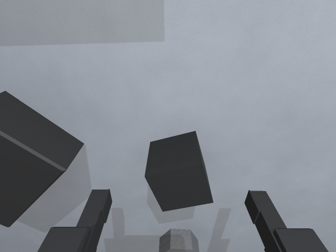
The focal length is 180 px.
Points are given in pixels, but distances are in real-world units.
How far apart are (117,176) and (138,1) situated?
13.1 cm

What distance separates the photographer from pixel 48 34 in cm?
10.5

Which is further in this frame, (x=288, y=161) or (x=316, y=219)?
(x=316, y=219)

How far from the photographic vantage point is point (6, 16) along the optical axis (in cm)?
10.1

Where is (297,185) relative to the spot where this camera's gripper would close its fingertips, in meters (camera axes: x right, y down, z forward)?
(0.108, 0.005, 0.037)

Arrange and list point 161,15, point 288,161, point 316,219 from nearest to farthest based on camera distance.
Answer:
point 161,15, point 288,161, point 316,219

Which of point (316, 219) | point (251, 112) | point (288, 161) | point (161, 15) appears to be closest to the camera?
point (161, 15)

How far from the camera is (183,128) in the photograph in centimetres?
13.6

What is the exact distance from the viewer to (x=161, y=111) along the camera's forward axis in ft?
0.42

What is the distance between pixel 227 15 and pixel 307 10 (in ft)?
0.14

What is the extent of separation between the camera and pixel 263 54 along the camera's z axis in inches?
4.28

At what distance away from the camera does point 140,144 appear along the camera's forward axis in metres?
0.14

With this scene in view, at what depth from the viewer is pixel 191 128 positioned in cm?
13.6

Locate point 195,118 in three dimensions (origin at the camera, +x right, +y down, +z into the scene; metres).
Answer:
(0.020, -0.005, 0.131)

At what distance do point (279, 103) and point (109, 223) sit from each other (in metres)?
0.20

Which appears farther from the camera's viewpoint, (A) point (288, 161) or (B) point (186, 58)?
(A) point (288, 161)

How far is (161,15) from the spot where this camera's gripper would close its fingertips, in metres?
0.11

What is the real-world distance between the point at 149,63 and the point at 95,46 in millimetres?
32

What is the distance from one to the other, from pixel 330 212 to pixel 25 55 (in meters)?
0.29

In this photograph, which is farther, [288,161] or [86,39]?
[288,161]

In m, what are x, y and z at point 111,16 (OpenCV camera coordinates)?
(-0.031, -0.059, 0.100)

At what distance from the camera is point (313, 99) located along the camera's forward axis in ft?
0.40

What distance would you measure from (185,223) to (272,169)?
106 millimetres

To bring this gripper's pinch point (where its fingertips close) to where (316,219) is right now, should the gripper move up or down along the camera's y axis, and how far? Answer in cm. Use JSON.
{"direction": "down", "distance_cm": 4.8}

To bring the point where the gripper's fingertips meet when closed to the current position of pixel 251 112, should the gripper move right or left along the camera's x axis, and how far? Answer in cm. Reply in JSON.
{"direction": "right", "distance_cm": 5.0}

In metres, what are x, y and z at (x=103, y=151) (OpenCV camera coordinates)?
(-0.052, 0.020, 0.148)

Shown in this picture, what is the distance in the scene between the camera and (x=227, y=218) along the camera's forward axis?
0.632 ft
